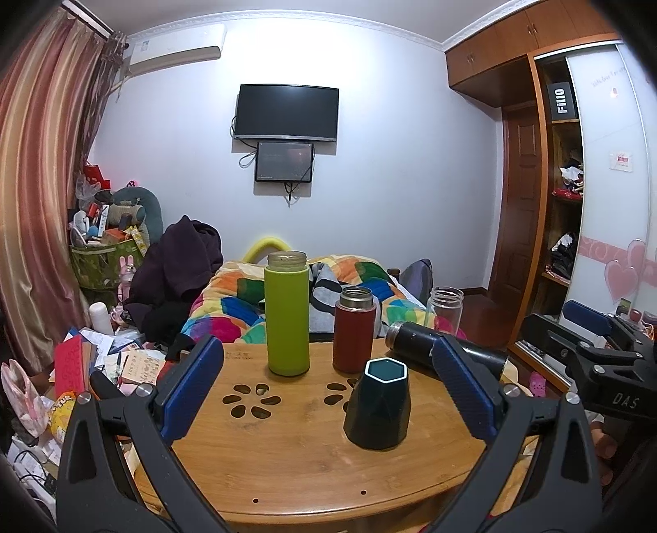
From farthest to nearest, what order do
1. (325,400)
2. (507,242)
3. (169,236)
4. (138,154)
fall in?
1. (507,242)
2. (138,154)
3. (169,236)
4. (325,400)

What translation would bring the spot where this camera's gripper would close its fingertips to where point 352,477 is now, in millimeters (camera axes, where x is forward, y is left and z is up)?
(49, -23, -171)

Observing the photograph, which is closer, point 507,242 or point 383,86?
point 383,86

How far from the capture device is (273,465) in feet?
0.619

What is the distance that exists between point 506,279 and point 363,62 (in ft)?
7.718

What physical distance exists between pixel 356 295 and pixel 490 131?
8.727ft

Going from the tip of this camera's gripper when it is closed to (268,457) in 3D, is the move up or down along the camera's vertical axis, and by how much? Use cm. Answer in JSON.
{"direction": "down", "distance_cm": 16.4}

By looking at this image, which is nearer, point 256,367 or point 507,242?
point 256,367

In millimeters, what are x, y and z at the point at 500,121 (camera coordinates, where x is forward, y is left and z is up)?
(1846, -1779, 1495)

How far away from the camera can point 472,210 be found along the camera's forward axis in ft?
6.897

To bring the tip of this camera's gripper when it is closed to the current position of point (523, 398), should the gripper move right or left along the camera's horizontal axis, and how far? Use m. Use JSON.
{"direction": "right", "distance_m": 0.065}

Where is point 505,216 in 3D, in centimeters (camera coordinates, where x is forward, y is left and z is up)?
(202.0, -173.8, 47.9)

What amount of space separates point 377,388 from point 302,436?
109mm

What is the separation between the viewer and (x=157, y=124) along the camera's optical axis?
4.572ft

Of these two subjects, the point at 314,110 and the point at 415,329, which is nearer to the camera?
the point at 415,329

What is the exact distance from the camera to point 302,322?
34.5 cm

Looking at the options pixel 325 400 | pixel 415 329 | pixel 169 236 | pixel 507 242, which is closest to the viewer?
pixel 325 400

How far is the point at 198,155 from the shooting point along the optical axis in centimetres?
155.3

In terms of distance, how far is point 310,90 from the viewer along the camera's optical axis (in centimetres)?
152.2

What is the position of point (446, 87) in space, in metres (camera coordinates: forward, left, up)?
(1.730, -1.087, 1.649)

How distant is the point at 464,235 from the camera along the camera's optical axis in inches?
84.80

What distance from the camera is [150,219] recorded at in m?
1.470

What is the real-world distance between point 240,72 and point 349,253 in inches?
67.40

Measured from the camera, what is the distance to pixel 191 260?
0.902 m

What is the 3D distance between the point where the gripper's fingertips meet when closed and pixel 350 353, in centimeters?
24.7

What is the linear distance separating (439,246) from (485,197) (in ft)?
2.472

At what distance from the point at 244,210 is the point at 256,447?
1.729 meters
